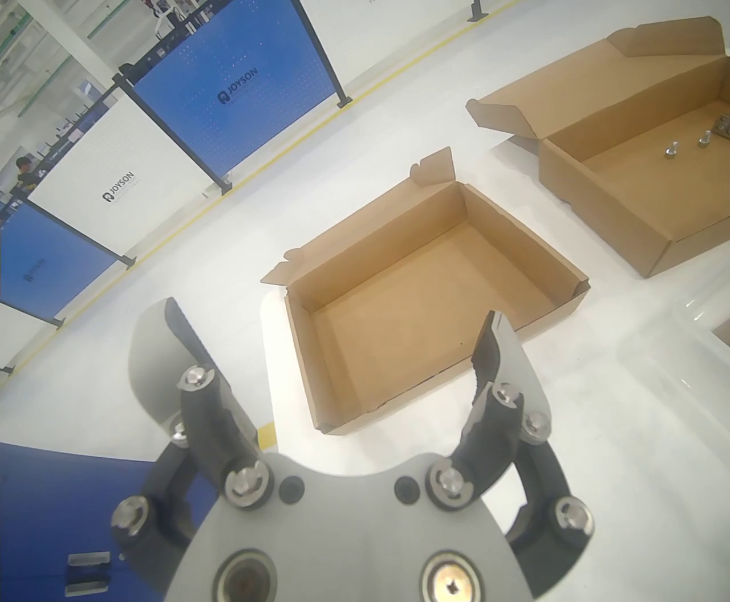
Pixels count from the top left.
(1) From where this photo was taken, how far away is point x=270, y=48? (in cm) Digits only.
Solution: 216.3
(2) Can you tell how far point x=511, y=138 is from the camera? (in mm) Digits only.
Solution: 479
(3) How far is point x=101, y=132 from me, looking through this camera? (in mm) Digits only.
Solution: 2146
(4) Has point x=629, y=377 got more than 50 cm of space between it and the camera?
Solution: no
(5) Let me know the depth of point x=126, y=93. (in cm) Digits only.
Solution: 203.1
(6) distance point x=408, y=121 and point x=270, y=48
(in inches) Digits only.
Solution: 53.2
